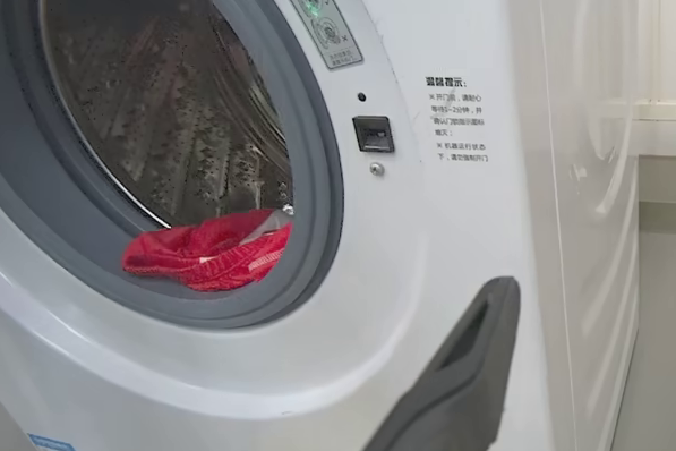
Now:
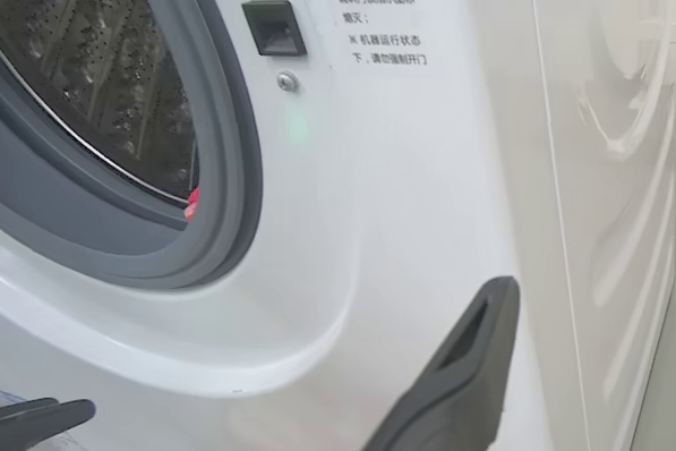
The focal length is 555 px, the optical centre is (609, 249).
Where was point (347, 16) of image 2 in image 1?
[437, 131]
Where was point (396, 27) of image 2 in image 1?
[470, 139]
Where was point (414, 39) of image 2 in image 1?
[481, 146]
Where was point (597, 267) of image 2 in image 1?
[583, 304]
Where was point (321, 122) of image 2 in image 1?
[397, 196]
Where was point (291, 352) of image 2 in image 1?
[338, 377]
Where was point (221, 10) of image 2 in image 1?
[333, 120]
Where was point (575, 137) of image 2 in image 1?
[570, 205]
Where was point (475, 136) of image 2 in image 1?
[515, 205]
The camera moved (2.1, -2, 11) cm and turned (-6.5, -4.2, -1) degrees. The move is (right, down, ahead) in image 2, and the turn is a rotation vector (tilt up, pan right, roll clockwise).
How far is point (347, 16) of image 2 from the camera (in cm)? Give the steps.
Match in image 1: (437, 131)
Lens distortion: small
Corrected for the turn = (437, 131) rotated by (6.5, 4.2, 1) degrees = (479, 64)
Disparity in x = 479 - 347 = 132 px
Pixels from centre = 479 - 609 = -130 px
Depth = (focal length × move right - pixels from centre × move ahead) / disparity = (555 × 2.1 - (-130) × 11) / 132 = (1165.5 - (-1430)) / 132 = 2595.5 / 132 = 19.7 cm
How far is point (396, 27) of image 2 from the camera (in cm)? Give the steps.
Match in image 1: (470, 139)
Lens distortion: small
Corrected for the turn = (470, 139) rotated by (6.5, 4.2, 1) degrees = (512, 72)
Disparity in x = 512 - 396 = 116 px
Pixels from centre = 512 - 609 = -97 px
Depth = (focal length × move right - pixels from centre × move ahead) / disparity = (555 × 2.1 - (-97) × 11) / 116 = (1165.5 - (-1067)) / 116 = 2232.5 / 116 = 19.2 cm
